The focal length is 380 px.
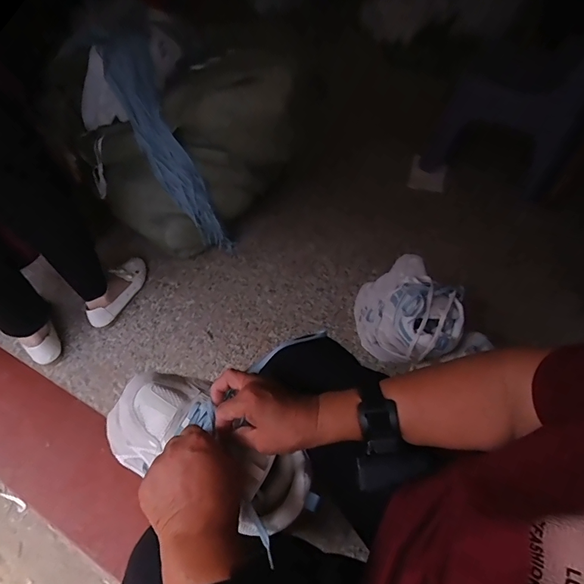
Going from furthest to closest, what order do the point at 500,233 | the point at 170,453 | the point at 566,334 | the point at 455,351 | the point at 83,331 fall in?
the point at 500,233
the point at 83,331
the point at 566,334
the point at 455,351
the point at 170,453

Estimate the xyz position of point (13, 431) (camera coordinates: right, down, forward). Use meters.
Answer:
(-0.647, 0.324, 0.879)

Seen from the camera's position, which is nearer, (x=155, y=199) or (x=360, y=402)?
(x=360, y=402)

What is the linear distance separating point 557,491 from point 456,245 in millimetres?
1180

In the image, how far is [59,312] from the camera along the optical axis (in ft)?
3.409

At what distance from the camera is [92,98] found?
1005 mm

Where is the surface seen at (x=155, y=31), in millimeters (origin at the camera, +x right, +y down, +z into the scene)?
(-342, -654, 949)

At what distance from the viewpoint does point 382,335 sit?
800 millimetres

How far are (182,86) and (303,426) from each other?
1010mm

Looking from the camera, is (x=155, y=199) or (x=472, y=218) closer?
(x=155, y=199)

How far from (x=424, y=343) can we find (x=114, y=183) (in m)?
0.914

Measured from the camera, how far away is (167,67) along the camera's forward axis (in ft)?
3.266

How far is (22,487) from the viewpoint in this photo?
811 millimetres

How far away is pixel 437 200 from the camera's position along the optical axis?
4.219ft

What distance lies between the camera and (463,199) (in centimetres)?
123.7

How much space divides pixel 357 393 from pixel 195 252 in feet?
2.802

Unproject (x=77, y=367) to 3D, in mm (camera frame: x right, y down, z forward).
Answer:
(-545, 191, 960)

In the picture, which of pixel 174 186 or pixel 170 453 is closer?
pixel 170 453

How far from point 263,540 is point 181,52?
1188 millimetres

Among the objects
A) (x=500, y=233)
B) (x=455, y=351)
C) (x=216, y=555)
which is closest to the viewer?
(x=216, y=555)

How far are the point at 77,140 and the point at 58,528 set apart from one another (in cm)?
98.6

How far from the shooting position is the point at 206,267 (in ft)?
3.738

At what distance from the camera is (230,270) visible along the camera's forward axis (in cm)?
112.3
